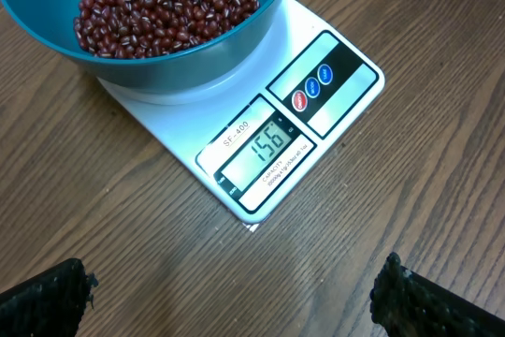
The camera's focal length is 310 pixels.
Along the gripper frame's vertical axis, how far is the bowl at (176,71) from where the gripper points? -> 4.9 centimetres up
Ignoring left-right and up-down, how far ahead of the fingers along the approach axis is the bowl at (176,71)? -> 9.0 centimetres
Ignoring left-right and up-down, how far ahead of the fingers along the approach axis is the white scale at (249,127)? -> 13.5 centimetres
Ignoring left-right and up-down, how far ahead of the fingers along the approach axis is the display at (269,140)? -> 13.0 centimetres
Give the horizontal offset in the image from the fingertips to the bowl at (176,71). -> 3.0 centimetres to the left
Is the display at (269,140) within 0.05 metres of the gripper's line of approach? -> Yes
